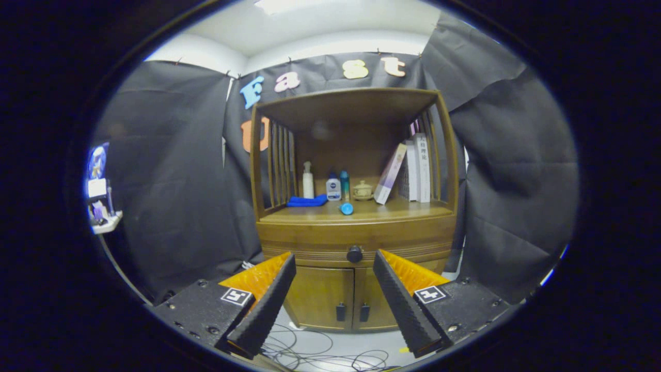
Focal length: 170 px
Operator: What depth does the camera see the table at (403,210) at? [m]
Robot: 0.452 metres
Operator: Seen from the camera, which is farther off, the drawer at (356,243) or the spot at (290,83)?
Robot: the spot at (290,83)
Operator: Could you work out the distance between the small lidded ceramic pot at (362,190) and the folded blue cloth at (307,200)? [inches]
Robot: 8.6 inches
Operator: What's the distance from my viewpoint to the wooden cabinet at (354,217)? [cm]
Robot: 42.0 centimetres
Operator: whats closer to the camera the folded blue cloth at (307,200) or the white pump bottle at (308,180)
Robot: the folded blue cloth
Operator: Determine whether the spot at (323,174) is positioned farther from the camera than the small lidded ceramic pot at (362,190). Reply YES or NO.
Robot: YES
